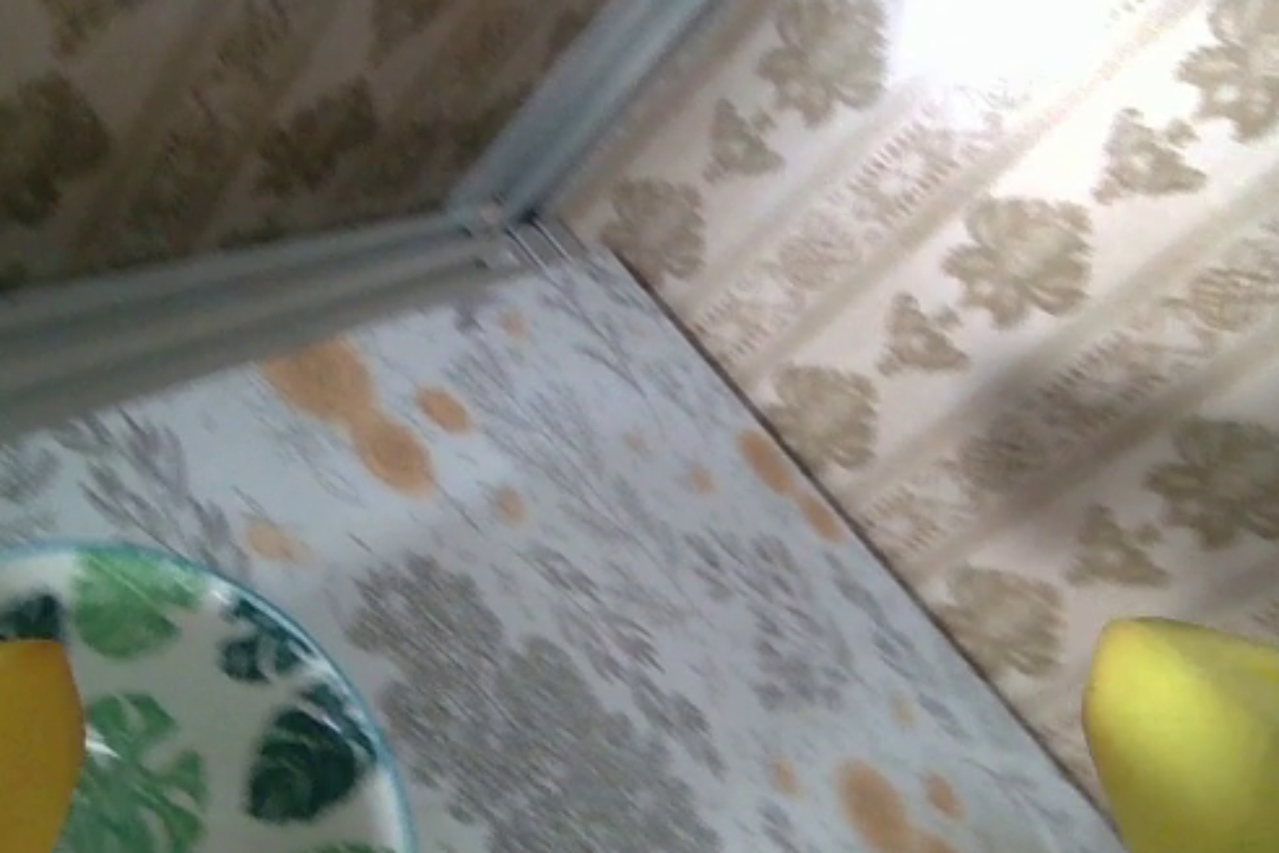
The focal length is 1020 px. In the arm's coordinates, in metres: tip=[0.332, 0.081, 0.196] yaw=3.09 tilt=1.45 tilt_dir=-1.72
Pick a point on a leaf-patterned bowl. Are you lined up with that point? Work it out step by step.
Leaf-patterned bowl: pixel (217, 729)
Where the gripper would land if lowered vertically: below the image
Error right in the image ≈ 0.013 m
Error up in the image ≈ 0.074 m
Image right, in the arm's axes = (cos(yaw), sin(yaw)) = (cos(3.09), sin(3.09)) = (-0.999, 0.052)
Image up, in the arm's axes = (-sin(yaw), cos(yaw)) = (-0.052, -0.999)
Move = error right × image right + error up × image up = 0.013 × (-0.999, 0.052) + 0.074 × (-0.052, -0.999) = (-0.017, -0.073) m
Goal = tip + move = (0.332, 0.081) + (-0.017, -0.073) = (0.315, 0.008) m
Distance to move = √((-0.017)² + (-0.073)²) = 0.075 m
Lined up (within 0.02 m)? 0.075 ≥ 0.02, so no
